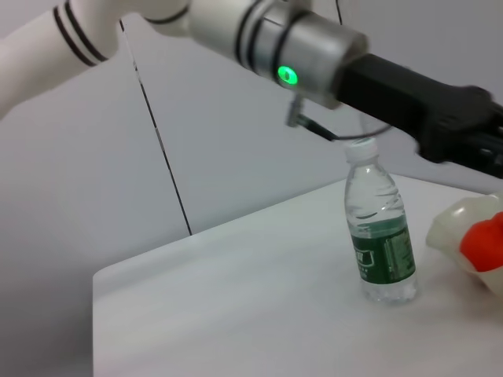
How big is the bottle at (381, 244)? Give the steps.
Actual span ≈ 17.8 cm
Edges: (361, 139), (392, 302)
Span in the image = √((392 - 361)² + (302 - 139)²) = 166 px
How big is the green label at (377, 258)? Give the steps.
Actual span ≈ 5.6 cm
Edges: (358, 262), (412, 252)
Span in the image = √((412 - 358)² + (262 - 252)²) = 55 px
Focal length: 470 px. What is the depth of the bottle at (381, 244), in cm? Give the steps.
Distance from the camera = focal length × actual span / span in the image = 470 × 17.8 / 166 = 50.4 cm
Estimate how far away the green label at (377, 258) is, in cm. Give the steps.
Distance from the camera = focal length × actual span / span in the image = 470 × 5.6 / 55 = 47.9 cm
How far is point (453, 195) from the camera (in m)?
0.763
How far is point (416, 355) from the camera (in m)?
0.429
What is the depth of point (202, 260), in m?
0.782
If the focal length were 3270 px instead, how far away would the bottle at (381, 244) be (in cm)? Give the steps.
Distance from the camera = focal length × actual span / span in the image = 3270 × 17.8 / 166 = 350.6 cm
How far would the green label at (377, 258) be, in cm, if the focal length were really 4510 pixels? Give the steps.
Distance from the camera = focal length × actual span / span in the image = 4510 × 5.6 / 55 = 459.2 cm
